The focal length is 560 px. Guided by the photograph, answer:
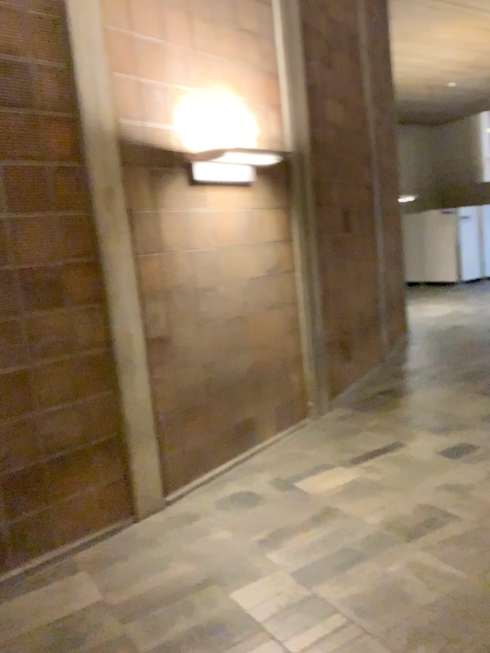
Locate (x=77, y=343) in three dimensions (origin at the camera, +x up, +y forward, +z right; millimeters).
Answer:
(-93, 3023, -909)

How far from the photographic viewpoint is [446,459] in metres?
3.71

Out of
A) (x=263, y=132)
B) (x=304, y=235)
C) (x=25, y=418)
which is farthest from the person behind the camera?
(x=304, y=235)

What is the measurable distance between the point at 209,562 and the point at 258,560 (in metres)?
0.25

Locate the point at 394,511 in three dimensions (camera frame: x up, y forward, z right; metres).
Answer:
(-1.03, 3.09, 0.83)

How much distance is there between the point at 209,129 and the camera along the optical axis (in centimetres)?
376

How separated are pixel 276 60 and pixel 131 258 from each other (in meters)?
2.20

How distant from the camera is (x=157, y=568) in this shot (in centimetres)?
278

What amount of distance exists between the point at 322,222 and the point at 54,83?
2.65 metres

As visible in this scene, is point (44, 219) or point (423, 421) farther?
point (423, 421)

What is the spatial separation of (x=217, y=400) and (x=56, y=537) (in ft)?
4.47

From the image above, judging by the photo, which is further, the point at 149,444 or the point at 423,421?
the point at 423,421

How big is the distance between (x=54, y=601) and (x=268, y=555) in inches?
40.7

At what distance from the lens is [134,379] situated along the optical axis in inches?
129

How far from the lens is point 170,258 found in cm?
351

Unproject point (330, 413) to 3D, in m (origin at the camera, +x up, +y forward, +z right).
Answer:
(-0.76, 4.86, 0.75)

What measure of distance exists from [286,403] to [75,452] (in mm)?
1959

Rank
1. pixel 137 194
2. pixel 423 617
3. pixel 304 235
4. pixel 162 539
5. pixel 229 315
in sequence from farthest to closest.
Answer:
pixel 304 235 > pixel 229 315 > pixel 137 194 > pixel 162 539 > pixel 423 617

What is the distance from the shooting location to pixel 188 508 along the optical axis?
3.38 metres

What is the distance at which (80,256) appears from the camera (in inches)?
119

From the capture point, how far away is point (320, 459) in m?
3.91

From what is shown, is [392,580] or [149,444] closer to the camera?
[392,580]

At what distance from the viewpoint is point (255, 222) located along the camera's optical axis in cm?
418
